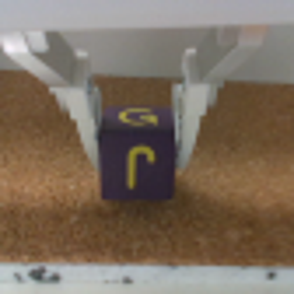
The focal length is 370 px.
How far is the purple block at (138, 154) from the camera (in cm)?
18.5
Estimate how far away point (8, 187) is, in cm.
20.4
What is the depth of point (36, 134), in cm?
26.8
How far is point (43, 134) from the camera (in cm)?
26.9
